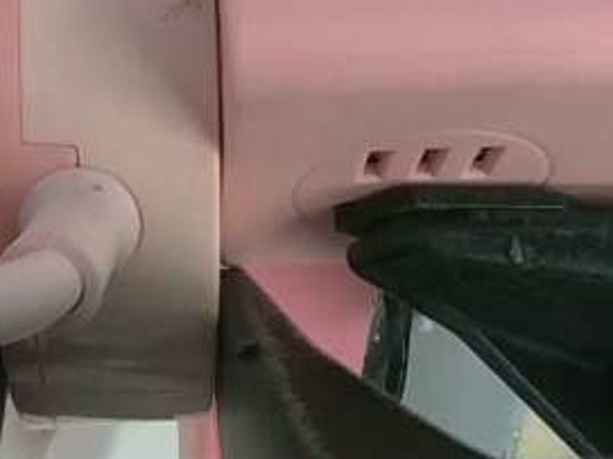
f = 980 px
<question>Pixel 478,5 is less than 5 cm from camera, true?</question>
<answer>no</answer>
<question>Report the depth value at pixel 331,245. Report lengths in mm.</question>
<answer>139 mm</answer>
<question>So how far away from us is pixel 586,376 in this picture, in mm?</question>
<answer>165 mm</answer>
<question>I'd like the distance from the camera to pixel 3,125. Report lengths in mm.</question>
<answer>105 mm</answer>
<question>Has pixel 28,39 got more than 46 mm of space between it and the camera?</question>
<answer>yes</answer>
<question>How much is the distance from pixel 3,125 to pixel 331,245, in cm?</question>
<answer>5.2 cm</answer>
